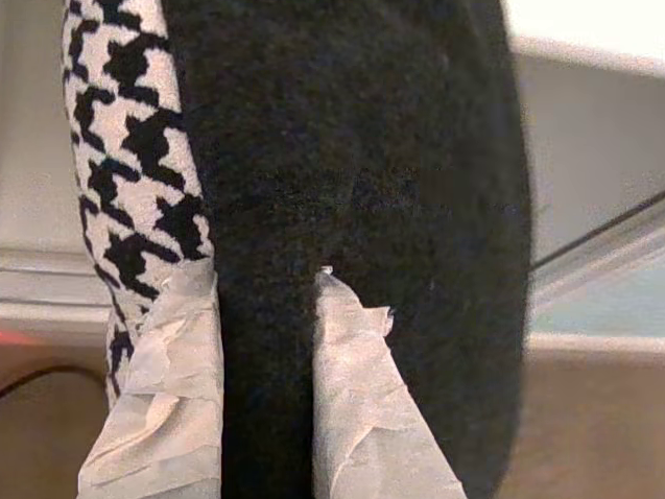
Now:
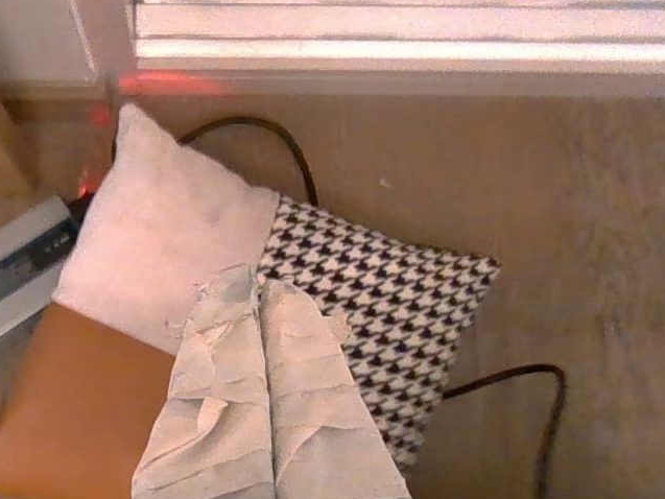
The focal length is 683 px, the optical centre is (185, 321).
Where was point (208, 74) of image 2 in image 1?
[38, 331]
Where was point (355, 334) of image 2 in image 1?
out of view
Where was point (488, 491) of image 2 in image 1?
out of view
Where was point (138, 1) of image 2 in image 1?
out of view
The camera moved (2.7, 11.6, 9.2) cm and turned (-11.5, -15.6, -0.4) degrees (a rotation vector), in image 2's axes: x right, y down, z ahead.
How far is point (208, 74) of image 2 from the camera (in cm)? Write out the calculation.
Match in image 1: (38, 331)
Lens distortion: small
With the camera's turn undone = (38, 331) rotated by (11.5, 15.6, 0.4) degrees = (226, 192)
Shift in y = 192 − 74 = 118 px
Pixels from centre = 192 − 321 = -129 px
Depth = (focal length × move down − pixels from centre × move ahead) ÷ shift = (683 × 11.6 − (-129) × 9.2) ÷ 118 = (7922.8 − (-1186.8)) ÷ 118 = 9109.6 ÷ 118 = 77.2 cm
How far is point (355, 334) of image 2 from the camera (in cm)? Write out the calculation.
Match in image 1: out of view, so can't triangulate
Depth ≈ 64.1 cm
